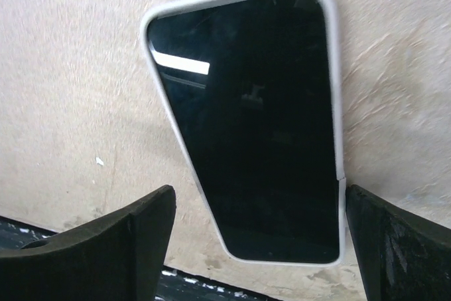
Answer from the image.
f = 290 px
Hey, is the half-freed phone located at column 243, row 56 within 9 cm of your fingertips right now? yes
